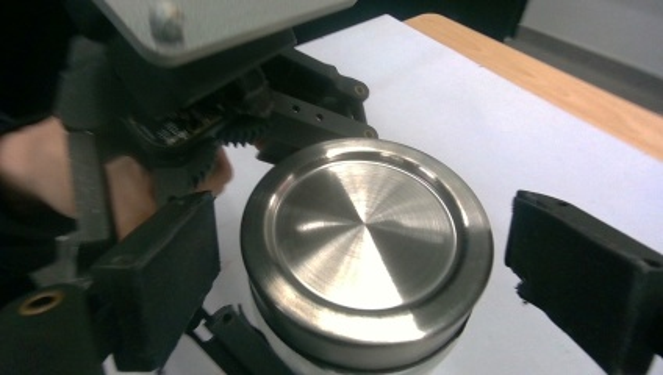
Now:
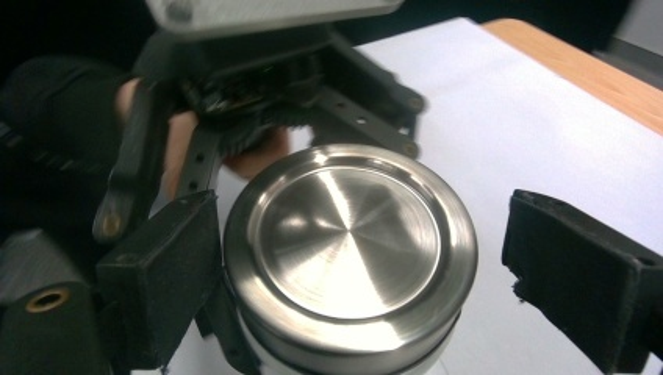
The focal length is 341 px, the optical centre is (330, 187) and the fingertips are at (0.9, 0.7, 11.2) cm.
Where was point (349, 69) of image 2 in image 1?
[291, 70]
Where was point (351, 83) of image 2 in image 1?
[292, 84]
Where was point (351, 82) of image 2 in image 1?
[292, 83]
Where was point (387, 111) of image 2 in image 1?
[332, 104]
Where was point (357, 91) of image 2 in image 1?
[301, 90]
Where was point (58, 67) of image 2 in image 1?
out of view
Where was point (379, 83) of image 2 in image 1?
[323, 77]
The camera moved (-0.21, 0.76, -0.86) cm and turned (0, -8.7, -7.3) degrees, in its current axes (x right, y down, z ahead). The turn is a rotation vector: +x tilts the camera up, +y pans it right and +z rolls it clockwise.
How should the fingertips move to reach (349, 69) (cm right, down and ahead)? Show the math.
Match in image 1: (291, 70)
Lens distortion: small
With the camera's turn undone = (291, 70) rotated by (0, 8.7, 7.3) degrees = (358, 70)
Disparity in x = 358 - 349 = 9 px, too small to triangulate
Depth by eye ≈ 18.0 cm
Right of the camera = (x - centre x) × depth / focal length = (349 - 330) × 18.0 / 341 = 1.0 cm
Down from the camera = (y - centre y) × depth / focal length = (69 - 187) × 18.0 / 341 = -6.2 cm
From the fingertips = (right, down, depth) - fingertips = (1.0, -6.2, 18.0) - (0.9, 0.7, 11.2) = (0.1, -6.9, 6.8) cm
Would the fingertips close on that exact spot? no
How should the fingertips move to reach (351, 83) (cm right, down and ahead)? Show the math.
Match in image 1: (292, 84)
Lens distortion: small
With the camera's turn undone = (292, 84) rotated by (0, 8.7, 7.3) degrees = (357, 84)
Disparity in x = 357 - 351 = 6 px, too small to triangulate
Depth by eye ≈ 18.4 cm
Right of the camera = (x - centre x) × depth / focal length = (351 - 330) × 18.4 / 341 = 1.1 cm
Down from the camera = (y - centre y) × depth / focal length = (83 - 187) × 18.4 / 341 = -5.6 cm
From the fingertips = (right, down, depth) - fingertips = (1.1, -5.6, 18.4) - (0.9, 0.7, 11.2) = (0.2, -6.3, 7.2) cm
Would the fingertips close on that exact spot? no
